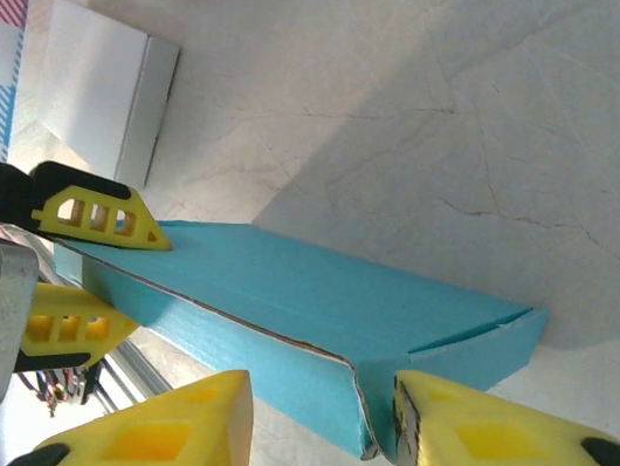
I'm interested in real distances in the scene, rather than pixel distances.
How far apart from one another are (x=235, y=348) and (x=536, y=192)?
0.511ft

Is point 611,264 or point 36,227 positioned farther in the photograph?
point 611,264

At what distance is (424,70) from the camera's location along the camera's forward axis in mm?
243

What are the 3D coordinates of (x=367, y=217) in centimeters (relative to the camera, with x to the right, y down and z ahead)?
(3.4, -0.9, 26.8)

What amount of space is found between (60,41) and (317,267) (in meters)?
0.41

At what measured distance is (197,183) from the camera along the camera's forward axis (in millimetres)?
371

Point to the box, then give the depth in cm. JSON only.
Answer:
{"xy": [319, 314], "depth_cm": 14.4}

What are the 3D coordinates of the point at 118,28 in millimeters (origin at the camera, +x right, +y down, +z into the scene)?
(-163, -174, 385)

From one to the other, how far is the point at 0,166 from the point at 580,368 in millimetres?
243

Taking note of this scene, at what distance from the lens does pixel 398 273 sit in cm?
24.3

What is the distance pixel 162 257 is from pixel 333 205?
120mm

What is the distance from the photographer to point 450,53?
0.765 ft

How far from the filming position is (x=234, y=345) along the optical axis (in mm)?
131

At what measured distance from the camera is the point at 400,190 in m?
0.25

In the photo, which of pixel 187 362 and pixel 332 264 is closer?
pixel 332 264

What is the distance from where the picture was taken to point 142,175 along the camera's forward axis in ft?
1.35

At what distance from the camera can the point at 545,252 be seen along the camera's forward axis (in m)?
0.21

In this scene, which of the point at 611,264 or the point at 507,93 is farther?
the point at 507,93
